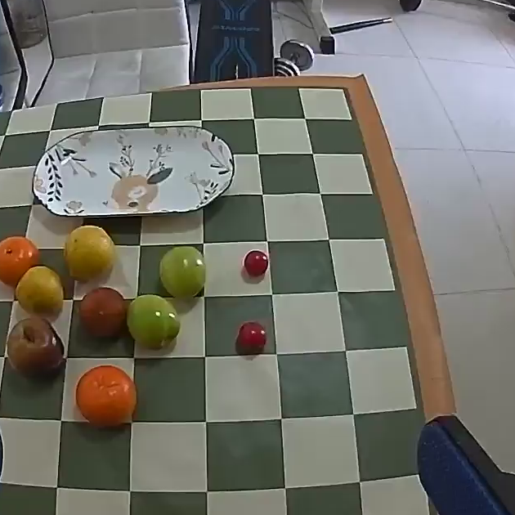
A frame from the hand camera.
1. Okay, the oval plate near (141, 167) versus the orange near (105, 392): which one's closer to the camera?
The orange.
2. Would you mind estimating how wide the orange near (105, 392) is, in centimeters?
6 centimeters.
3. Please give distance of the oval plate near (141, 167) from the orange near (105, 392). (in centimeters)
33 centimeters.
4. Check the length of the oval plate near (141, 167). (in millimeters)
275 millimeters.
